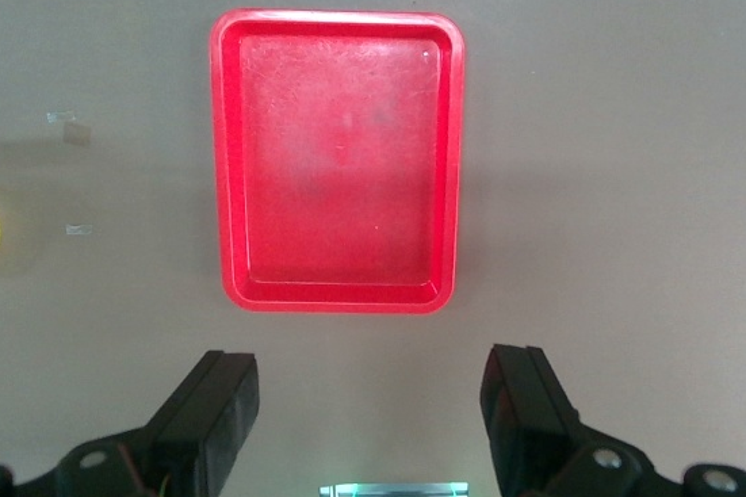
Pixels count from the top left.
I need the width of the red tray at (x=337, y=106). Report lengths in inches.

10.4

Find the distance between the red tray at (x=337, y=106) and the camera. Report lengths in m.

0.581

